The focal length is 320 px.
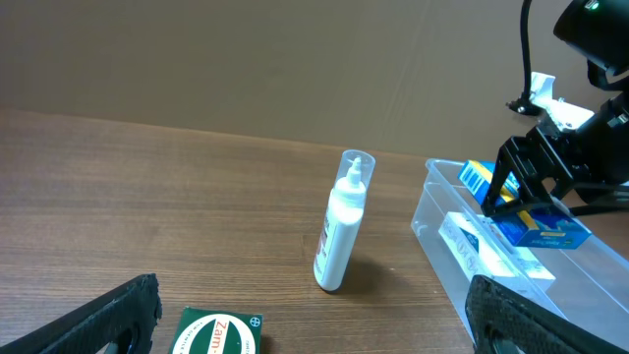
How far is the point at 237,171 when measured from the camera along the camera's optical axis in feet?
1.568

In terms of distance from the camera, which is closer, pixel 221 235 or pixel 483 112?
pixel 221 235

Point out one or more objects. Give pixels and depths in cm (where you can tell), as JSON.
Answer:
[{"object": "white box", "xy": [482, 249], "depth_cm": 29.7}, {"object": "blue box", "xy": [526, 215]}]

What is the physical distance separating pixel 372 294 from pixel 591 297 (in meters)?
0.212

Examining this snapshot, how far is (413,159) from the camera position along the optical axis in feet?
2.136

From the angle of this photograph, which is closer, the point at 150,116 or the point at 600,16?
the point at 600,16

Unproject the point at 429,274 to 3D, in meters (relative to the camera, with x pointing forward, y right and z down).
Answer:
(0.365, 0.131, 0.111)

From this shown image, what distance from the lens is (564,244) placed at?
317 millimetres

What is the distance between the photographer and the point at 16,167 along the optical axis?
383 mm

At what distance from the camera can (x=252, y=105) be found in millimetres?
567

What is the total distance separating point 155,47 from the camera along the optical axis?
494 millimetres

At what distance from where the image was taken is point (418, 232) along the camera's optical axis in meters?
0.413

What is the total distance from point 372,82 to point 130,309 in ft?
1.833

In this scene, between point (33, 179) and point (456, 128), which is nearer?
point (33, 179)

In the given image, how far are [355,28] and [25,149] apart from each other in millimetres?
508

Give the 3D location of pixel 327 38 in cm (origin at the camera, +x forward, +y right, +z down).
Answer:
(52.5, 2.0, -22.9)

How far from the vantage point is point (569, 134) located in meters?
0.273

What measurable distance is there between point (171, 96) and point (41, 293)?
1.196ft
